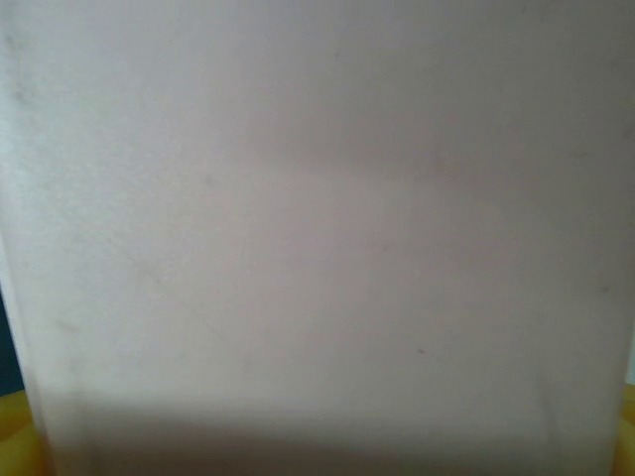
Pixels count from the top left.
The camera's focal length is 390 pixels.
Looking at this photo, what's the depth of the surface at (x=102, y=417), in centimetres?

5.7 cm

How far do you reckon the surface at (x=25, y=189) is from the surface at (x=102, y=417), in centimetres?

3.4 cm

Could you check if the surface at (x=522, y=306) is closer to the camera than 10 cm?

yes

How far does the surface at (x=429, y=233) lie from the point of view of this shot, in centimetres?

4.8 cm

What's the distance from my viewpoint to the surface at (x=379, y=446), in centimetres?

5.5 cm

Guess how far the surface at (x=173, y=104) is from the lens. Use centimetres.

4.6 cm

